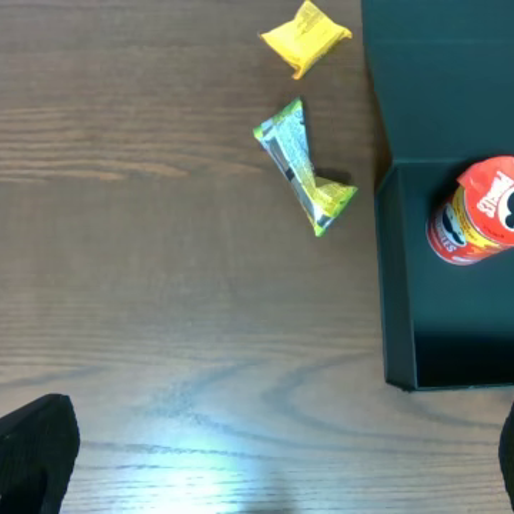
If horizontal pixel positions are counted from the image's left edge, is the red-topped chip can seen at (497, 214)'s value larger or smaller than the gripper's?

Larger

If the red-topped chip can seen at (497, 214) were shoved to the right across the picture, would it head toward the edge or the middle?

The edge

